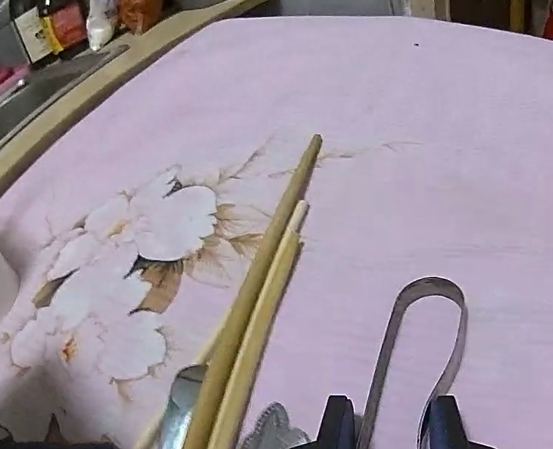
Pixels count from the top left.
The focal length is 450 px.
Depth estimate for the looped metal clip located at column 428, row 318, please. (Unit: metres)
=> 0.144 metres.
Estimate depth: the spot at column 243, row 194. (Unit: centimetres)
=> 22.8 centimetres.
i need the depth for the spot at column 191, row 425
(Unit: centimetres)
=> 13.9 centimetres.
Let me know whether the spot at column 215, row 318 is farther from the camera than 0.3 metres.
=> No.
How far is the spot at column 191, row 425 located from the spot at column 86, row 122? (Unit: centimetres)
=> 34.4 centimetres.
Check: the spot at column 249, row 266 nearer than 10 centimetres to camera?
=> No.
